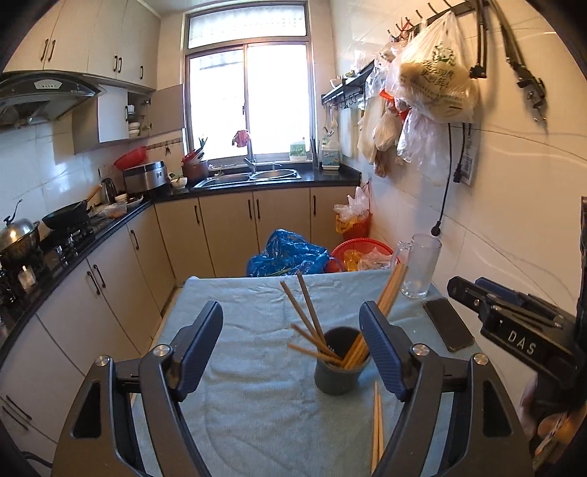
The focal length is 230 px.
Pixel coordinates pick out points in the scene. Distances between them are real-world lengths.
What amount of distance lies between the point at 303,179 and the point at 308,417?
133.3 cm

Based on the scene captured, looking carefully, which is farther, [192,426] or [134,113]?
[134,113]

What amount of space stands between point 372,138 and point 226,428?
3.529ft

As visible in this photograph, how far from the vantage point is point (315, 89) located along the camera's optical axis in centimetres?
157.7

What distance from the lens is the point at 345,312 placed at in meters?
0.493

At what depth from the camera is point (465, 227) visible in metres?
0.532

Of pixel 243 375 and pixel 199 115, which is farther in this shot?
pixel 199 115

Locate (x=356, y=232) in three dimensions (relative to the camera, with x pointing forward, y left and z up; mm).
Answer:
(1298, -382, 71)

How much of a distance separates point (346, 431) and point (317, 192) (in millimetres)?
1341

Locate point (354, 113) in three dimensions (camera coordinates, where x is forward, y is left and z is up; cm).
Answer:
(127.2, -41.5, 86.2)

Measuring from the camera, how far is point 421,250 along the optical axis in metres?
0.461

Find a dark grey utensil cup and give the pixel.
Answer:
[339,371]

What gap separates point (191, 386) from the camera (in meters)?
0.071

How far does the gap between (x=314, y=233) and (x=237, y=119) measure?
3.977 feet

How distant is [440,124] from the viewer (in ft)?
1.701

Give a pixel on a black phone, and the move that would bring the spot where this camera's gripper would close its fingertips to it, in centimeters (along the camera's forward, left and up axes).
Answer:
(448,328), offset (26.6, -35.6, -15.7)

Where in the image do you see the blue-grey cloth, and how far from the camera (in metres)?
(257,411), 0.287 metres

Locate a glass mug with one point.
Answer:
(420, 266)

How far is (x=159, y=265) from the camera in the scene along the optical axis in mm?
1419

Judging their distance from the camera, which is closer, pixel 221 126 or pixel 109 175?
pixel 109 175

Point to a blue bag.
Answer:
[290,255]

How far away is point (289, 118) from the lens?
5.770 ft

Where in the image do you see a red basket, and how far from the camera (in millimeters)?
[361, 250], 1032 millimeters
